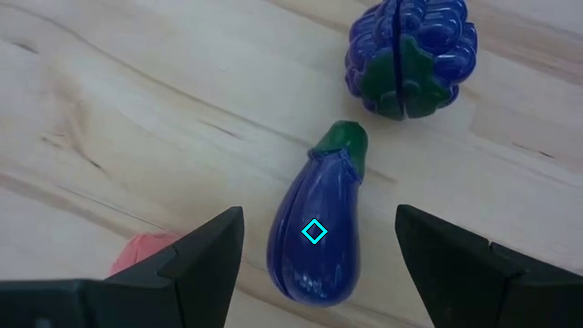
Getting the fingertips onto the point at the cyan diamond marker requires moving 0.003 meters to the left, 0.002 meters down and 0.007 meters back.
